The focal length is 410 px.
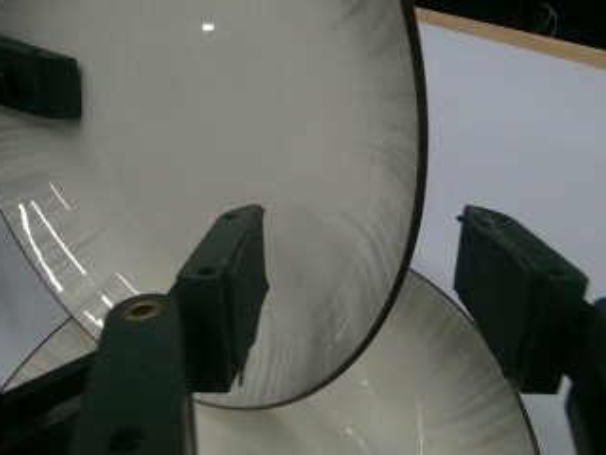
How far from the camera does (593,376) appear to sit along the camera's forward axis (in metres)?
0.064

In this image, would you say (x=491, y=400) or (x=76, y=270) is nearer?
(x=491, y=400)

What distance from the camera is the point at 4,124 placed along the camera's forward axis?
0.165 meters

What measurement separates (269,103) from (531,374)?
0.349ft

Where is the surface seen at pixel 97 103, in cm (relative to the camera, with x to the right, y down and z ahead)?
(-7.7, -4.7, 16.0)

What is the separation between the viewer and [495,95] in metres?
0.342

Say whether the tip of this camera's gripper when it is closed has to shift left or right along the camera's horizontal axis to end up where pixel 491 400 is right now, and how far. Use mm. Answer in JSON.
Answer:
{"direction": "right", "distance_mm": 47}

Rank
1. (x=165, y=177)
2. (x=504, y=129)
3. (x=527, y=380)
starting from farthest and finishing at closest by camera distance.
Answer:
(x=504, y=129) > (x=165, y=177) > (x=527, y=380)

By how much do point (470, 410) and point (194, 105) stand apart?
14.5cm

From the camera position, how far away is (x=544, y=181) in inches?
10.06

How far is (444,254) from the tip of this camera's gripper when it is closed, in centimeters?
12.6

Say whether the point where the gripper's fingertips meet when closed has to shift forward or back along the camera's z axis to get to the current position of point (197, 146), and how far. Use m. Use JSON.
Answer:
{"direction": "forward", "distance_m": 0.043}

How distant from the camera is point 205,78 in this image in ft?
0.475

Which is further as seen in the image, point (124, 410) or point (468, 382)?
point (468, 382)

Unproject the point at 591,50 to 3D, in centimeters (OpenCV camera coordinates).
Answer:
(29.3, -18.0, 39.7)

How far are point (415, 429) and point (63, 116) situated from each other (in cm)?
17.4

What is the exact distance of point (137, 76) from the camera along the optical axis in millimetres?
150

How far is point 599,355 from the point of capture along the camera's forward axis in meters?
0.060

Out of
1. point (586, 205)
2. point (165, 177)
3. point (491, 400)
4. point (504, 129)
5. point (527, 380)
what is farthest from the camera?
point (504, 129)

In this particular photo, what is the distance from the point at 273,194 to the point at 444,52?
1.180ft

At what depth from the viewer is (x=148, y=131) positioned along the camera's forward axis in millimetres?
157

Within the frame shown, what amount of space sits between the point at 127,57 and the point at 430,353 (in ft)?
0.512

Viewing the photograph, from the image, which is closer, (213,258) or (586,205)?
(213,258)

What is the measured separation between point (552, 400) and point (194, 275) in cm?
16.1

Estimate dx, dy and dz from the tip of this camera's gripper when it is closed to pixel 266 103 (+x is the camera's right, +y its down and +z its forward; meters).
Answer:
(-0.028, -0.047, 0.025)

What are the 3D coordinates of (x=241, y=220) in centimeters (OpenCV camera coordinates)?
(-1.4, -0.1, 9.3)

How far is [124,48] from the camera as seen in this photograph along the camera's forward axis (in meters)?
0.148
